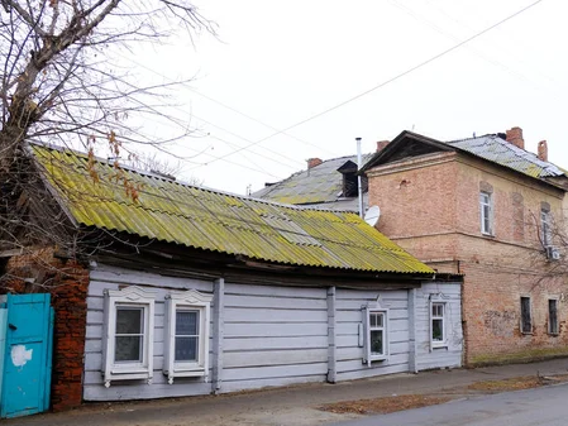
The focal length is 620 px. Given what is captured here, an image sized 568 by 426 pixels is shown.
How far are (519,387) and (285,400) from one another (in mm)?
6334

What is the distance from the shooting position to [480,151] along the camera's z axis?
96.0 ft

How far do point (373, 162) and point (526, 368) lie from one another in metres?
8.47

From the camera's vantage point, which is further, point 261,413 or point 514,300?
point 514,300

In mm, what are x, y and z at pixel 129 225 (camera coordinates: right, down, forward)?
(-2628, 215, 10733)

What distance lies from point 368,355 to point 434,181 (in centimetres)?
708

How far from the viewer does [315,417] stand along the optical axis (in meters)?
10.1

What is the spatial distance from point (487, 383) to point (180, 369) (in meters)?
8.18

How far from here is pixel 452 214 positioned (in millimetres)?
19495

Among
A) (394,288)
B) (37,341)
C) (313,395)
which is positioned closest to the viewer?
(37,341)

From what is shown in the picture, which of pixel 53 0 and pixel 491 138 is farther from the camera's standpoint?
pixel 491 138

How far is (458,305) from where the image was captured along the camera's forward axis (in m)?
19.1

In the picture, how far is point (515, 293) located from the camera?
70.9 ft

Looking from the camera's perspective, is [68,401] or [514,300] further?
[514,300]

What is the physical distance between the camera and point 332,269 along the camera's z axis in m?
14.4

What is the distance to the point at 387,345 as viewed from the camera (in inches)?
644

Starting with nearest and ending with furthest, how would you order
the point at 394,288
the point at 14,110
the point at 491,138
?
the point at 14,110, the point at 394,288, the point at 491,138

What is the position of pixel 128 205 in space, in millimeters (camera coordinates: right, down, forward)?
(-2896, -142, 11736)

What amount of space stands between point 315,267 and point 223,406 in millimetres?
4177

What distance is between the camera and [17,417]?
908 centimetres

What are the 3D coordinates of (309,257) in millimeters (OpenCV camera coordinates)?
(582, 1015, 14285)

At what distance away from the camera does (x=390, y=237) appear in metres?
21.4

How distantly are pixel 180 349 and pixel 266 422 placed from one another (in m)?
2.73
